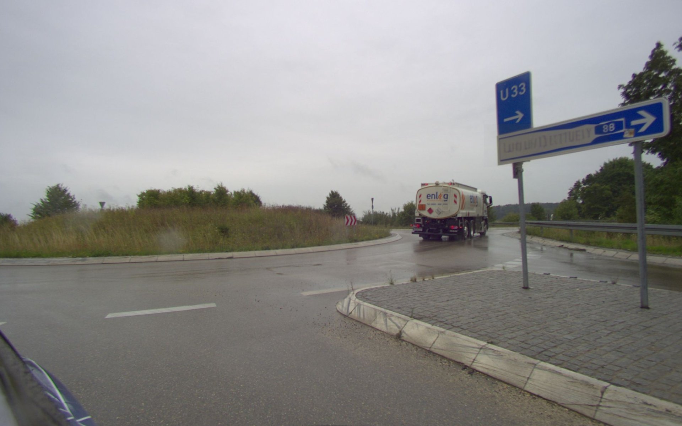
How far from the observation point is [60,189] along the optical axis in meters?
43.1

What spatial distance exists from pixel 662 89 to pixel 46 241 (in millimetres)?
16893

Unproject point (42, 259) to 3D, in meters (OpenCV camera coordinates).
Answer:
(-9.39, 1.49, 11.34)

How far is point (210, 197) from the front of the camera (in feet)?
71.1

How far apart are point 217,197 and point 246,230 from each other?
6.21 meters

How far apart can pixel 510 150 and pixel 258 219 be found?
47.2 ft

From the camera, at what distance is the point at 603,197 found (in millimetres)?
79381

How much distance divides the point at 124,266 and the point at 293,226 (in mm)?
8408

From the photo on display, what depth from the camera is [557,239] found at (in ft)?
53.3

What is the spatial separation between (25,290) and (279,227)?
1059 cm

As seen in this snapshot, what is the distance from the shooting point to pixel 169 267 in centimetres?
1134

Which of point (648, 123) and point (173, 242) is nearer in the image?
point (648, 123)

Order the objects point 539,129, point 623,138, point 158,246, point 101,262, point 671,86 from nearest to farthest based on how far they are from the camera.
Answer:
point 671,86, point 623,138, point 539,129, point 101,262, point 158,246

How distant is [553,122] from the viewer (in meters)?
5.29

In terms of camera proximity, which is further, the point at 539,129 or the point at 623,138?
the point at 539,129

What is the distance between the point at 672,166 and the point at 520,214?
64.4 meters

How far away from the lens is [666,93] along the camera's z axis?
4226 millimetres

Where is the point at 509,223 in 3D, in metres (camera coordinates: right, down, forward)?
(24.90, 1.65, 50.64)

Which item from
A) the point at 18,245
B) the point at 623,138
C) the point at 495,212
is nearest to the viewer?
the point at 623,138

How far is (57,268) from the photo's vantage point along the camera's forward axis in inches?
414

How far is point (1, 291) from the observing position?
23.4ft

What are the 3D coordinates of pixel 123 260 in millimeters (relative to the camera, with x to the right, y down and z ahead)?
(-6690, 1479, 11148)

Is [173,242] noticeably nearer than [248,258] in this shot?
No
